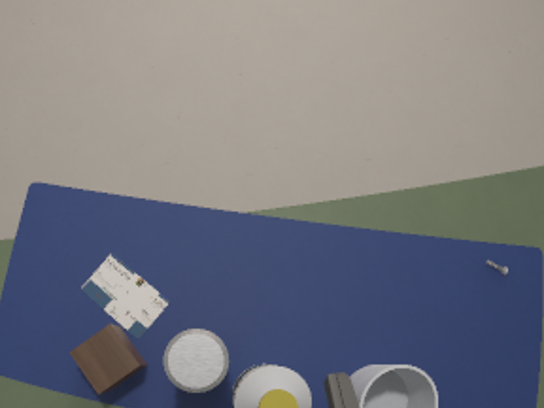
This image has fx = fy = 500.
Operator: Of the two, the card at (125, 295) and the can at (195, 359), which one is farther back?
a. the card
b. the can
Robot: a. the card
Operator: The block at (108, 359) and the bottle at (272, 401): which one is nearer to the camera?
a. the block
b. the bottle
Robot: b. the bottle
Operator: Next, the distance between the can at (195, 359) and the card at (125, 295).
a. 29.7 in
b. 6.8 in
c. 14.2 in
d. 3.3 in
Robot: b. 6.8 in
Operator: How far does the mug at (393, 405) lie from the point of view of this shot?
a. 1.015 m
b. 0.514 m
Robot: b. 0.514 m
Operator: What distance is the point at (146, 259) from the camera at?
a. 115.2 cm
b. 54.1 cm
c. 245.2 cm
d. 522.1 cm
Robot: b. 54.1 cm
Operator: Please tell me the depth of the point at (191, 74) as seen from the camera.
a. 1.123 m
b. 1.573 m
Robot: b. 1.573 m
